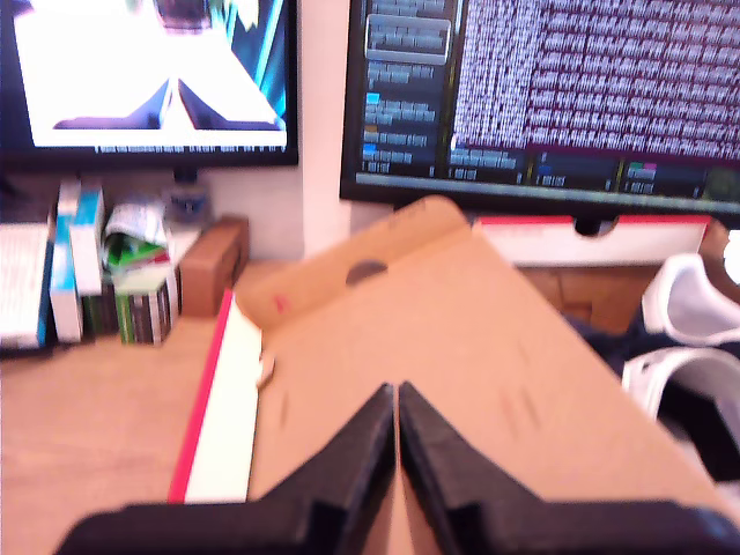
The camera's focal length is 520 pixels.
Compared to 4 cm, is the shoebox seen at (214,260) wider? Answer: yes
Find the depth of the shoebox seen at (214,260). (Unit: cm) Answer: about 49.5 cm
